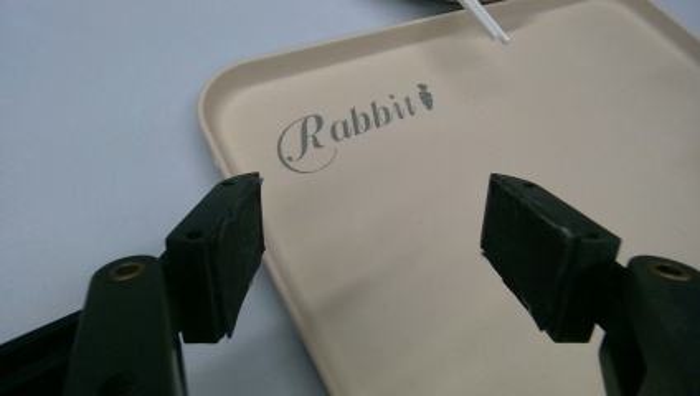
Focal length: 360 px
Prompt: Can you tell me which is farther away, the point at column 136, row 190 or the point at column 108, row 18?
Response: That would be the point at column 108, row 18.

Prompt: Depth reading at the point at column 250, row 136?
Response: Roughly 175mm.

Prompt: Let me know the depth of the point at column 530, row 377.
Response: Estimated at 146mm.

Prompt: Determine whether the point at column 433, row 56 or the point at column 492, row 344 is closer to the camera.
Response: I'd say the point at column 492, row 344.

Prompt: Find the distance between the point at column 268, row 144 and the camera.
Response: Approximately 174mm.

Prompt: Next, the distance between the point at column 250, row 136 and the point at column 433, row 56.
Response: ~129mm

